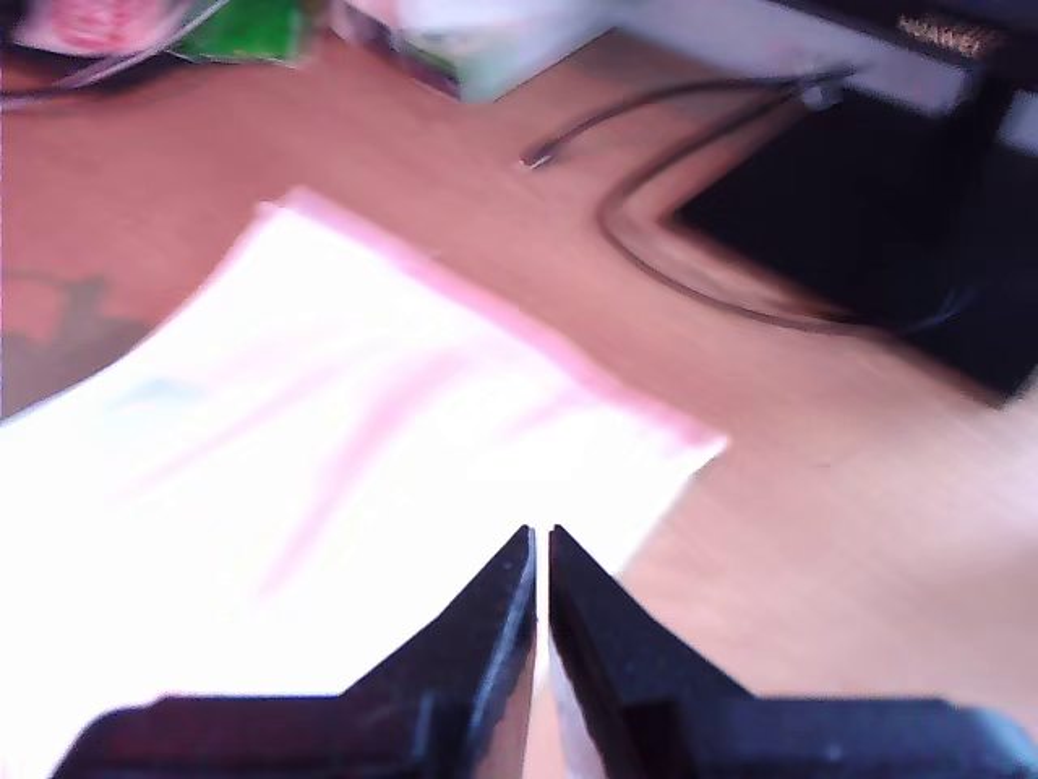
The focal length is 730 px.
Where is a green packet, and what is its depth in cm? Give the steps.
Pixel: (247, 28)
Edges: (195, 30), (312, 30)
Size in pixels = 312 - 195 = 117 px
True size ~ 7.8 cm
Distance from the camera = focal length * true size / size in pixels = 730 * 7.8 / 117 = 48.7 cm
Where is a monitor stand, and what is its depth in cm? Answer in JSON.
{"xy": [899, 211], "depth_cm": 37.4}
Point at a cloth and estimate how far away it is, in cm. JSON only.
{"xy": [239, 512], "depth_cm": 28.9}
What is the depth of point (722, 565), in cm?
26.6
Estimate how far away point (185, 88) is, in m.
0.50
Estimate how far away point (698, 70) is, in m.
0.49
